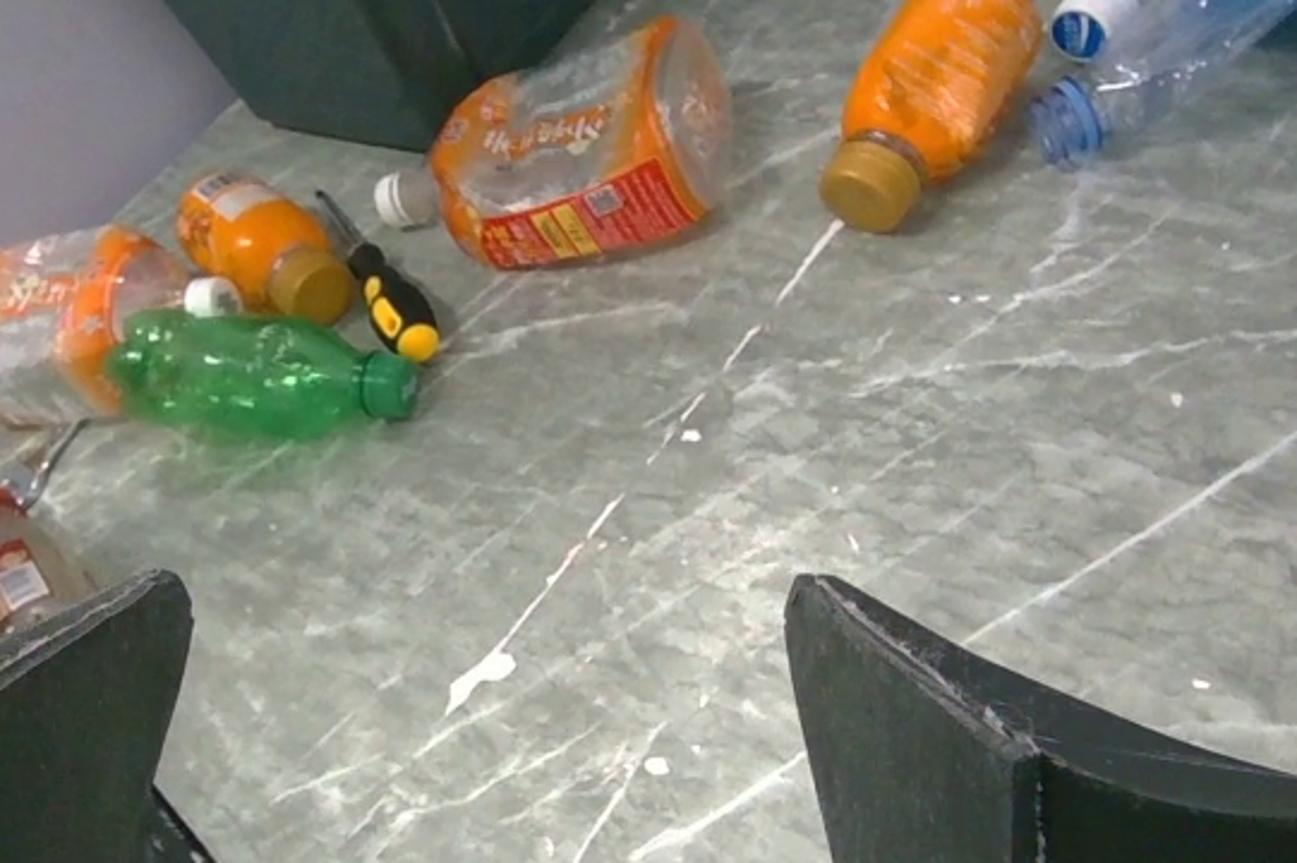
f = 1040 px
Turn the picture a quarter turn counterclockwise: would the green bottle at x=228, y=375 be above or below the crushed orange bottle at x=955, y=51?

Below.

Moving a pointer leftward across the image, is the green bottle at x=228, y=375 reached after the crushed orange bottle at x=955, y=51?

Yes.

